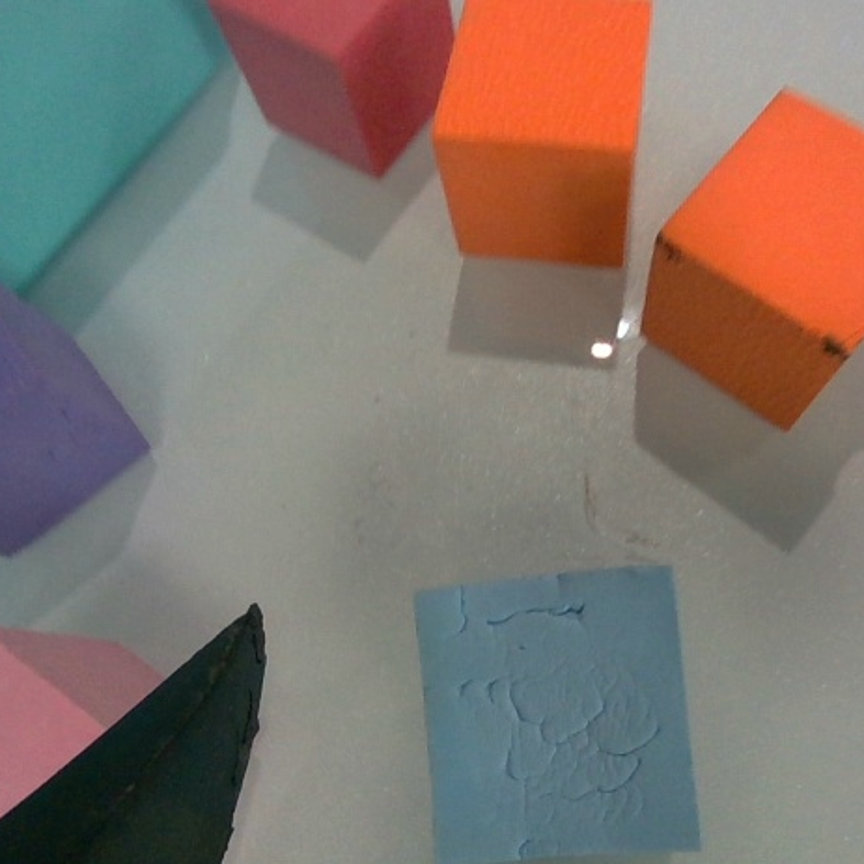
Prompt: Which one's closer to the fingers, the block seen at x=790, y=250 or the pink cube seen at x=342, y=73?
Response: Closer one's the block.

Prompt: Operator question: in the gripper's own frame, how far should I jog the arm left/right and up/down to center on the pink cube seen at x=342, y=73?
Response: You'd move 5.3 cm to the left and 5.8 cm up.

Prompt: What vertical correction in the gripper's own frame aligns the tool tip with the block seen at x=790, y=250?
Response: For the arm to point straight at the block seen at x=790, y=250, its up/down shift in the gripper frame is 2.1 cm up.

